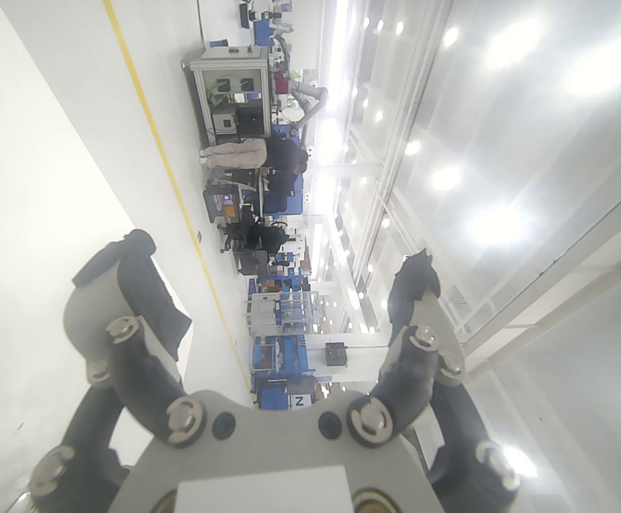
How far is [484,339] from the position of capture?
172.13 inches

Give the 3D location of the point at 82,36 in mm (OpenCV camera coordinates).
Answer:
(-1252, -1203, 1182)

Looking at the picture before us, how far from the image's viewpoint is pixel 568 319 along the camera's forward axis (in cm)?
367.4

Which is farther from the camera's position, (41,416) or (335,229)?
(335,229)

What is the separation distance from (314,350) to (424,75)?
6166 mm

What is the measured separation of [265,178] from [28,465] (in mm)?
3551

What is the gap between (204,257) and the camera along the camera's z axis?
9.694 ft

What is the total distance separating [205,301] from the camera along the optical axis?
2956 millimetres

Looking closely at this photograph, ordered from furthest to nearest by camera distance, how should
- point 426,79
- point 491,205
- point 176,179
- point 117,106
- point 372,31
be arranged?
point 372,31, point 426,79, point 491,205, point 176,179, point 117,106

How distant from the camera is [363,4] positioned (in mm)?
4843

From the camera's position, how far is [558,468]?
11.876ft

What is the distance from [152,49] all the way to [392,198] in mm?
5325

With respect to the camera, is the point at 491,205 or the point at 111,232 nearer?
the point at 111,232

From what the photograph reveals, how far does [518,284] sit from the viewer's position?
3.896 metres

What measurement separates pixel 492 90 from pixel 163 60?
419.8 cm

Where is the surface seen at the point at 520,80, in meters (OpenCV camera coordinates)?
(2.581, -2.206, 3.343)

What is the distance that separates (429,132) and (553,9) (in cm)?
199.5

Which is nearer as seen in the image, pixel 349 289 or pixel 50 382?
pixel 50 382

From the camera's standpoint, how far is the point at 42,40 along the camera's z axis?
0.967 meters

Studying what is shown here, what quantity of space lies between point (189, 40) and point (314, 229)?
466.0 centimetres

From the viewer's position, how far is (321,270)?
6.969 meters

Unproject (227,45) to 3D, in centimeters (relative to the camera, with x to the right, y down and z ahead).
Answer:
(-119.1, -298.2, 329.5)

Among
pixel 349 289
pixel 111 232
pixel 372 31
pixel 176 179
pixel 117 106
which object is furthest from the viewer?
pixel 349 289
